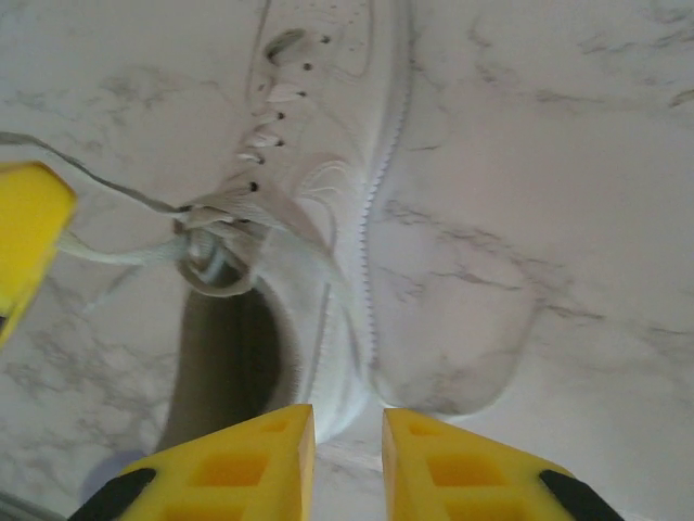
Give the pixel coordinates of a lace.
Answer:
[121,257]

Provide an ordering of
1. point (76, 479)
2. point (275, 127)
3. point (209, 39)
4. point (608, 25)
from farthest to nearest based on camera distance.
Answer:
point (76, 479) → point (209, 39) → point (608, 25) → point (275, 127)

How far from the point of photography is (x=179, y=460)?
0.067 metres

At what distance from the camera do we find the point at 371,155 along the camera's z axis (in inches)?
8.37

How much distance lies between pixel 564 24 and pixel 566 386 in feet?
0.591

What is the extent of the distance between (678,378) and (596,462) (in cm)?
5.4

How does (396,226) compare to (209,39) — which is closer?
(396,226)

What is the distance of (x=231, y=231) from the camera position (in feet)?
0.538

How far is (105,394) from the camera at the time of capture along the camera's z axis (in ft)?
1.138

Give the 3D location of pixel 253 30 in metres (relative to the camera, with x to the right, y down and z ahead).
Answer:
(-0.065, -0.161, 0.293)

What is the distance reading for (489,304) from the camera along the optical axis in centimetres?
22.4

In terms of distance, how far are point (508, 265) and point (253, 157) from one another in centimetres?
13.7

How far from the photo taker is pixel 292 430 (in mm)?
78

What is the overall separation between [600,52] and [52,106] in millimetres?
433

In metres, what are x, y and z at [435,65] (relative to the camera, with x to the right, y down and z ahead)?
(0.050, -0.111, 0.239)

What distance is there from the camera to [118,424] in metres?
0.339

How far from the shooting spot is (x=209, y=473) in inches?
2.79

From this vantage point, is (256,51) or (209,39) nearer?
(256,51)
